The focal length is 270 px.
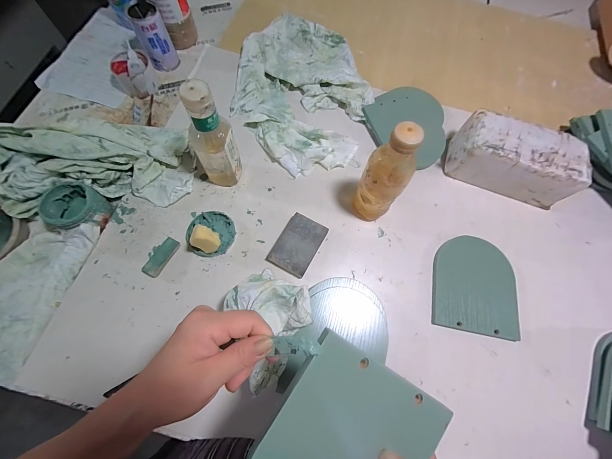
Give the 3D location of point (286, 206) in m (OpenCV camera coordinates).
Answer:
(-0.038, -0.044, 0.520)

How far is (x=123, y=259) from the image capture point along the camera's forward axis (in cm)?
45.8

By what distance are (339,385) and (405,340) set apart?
0.883 feet

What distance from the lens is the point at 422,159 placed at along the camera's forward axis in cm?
57.3

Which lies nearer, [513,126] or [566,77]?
[513,126]

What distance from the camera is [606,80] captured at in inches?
27.77

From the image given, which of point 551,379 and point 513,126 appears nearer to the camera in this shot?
point 551,379

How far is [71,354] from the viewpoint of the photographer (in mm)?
415

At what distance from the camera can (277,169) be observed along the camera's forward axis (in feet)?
1.79

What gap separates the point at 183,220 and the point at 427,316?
0.46m

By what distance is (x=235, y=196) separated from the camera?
520 mm

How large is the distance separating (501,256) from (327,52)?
1.925 ft

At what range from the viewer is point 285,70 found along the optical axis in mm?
597

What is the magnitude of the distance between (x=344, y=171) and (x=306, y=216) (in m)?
0.14

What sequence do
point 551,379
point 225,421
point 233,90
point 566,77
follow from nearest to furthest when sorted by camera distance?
point 225,421
point 551,379
point 233,90
point 566,77

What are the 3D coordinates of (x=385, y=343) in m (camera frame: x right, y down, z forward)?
(0.122, 0.175, 0.415)

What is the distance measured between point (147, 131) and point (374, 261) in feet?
1.67

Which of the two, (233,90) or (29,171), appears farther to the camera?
(233,90)

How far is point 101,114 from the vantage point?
1.888ft

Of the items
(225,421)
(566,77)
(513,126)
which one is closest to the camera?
(225,421)

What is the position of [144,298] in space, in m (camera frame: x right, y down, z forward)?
(-0.269, 0.115, 0.448)

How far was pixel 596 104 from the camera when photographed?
0.66 meters

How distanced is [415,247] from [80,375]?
1.988 feet
